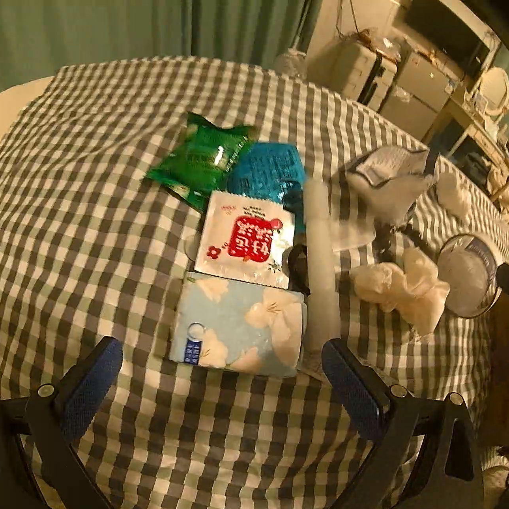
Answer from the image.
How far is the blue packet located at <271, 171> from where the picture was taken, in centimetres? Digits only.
18.0

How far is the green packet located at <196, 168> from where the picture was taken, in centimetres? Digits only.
17.5

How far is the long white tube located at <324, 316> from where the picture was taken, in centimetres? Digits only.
14.1

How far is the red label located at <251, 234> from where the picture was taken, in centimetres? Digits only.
16.0

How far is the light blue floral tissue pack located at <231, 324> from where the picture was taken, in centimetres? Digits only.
13.7

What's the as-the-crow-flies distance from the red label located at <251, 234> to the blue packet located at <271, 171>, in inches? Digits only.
2.4

